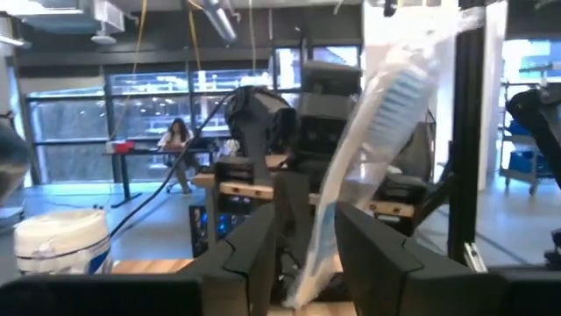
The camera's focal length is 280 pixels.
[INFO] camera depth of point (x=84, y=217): 0.410 metres
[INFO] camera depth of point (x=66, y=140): 4.419 metres
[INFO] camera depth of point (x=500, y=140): 3.823 metres
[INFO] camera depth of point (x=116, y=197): 3.996 metres
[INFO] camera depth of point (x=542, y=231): 2.673 metres
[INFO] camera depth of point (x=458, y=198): 0.499 metres
